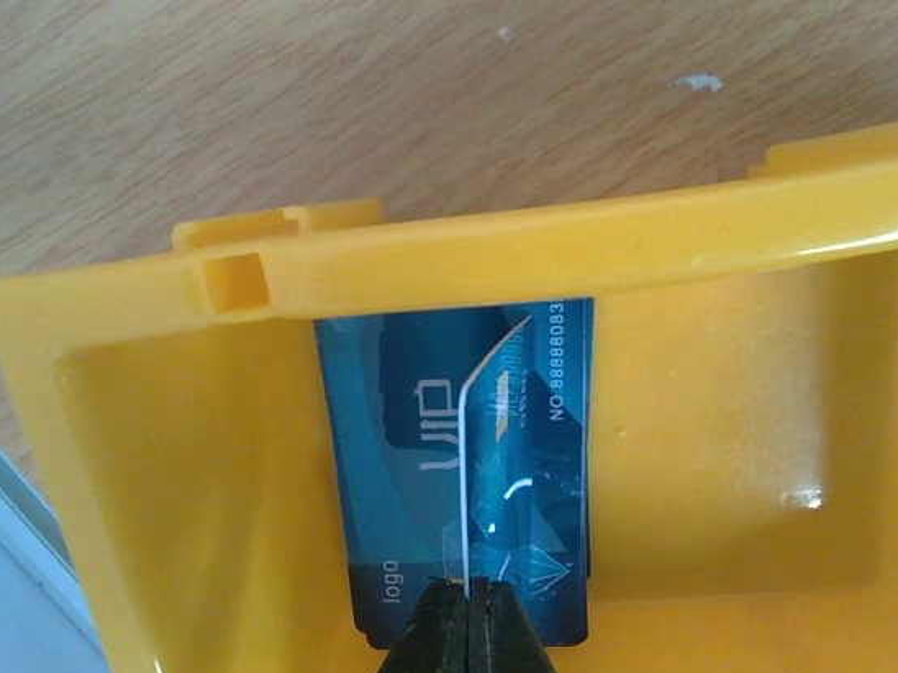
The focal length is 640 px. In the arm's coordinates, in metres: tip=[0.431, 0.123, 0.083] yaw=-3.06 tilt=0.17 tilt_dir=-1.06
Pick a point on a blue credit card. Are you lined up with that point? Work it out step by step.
Blue credit card: pixel (397, 369)
Where the gripper would land: (483, 490)
Error right in the image ≈ -0.018 m
Error up in the image ≈ 0.026 m
Image right, in the arm's axes = (cos(yaw), sin(yaw)) = (cos(-3.06), sin(-3.06)) = (-0.997, -0.082)
Image up, in the arm's axes = (-sin(yaw), cos(yaw)) = (0.082, -0.997)
Move = error right · image right + error up · image up = -0.018 · (-0.997, -0.082) + 0.026 · (0.082, -0.997) = (0.020, -0.024) m
New position = tip + move = (0.431, 0.123) + (0.020, -0.024) = (0.451, 0.099) m
Length of the move = √(0.020² + (-0.024)²) = 0.031 m
Lined up (within 0.02 m)? 0.031 ≥ 0.02, so no
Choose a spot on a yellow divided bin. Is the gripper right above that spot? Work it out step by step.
Yellow divided bin: pixel (790, 449)
Where the gripper would land: (483, 490)
Error right in the image ≈ 0.074 m
Error up in the image ≈ -0.001 m
Image right, in the arm's axes = (cos(yaw), sin(yaw)) = (cos(-3.06), sin(-3.06)) = (-0.997, -0.082)
Image up, in the arm's axes = (-sin(yaw), cos(yaw)) = (0.082, -0.997)
Move = error right · image right + error up · image up = 0.074 · (-0.997, -0.082) + (-0.001) · (0.082, -0.997) = (-0.074, -0.005) m
New position = tip + move = (0.431, 0.123) + (-0.074, -0.005) = (0.357, 0.118) m
Length of the move = √((-0.074)² + (-0.005)²) = 0.074 m
Lined up (within 0.02 m)? 0.074 ≥ 0.02, so no
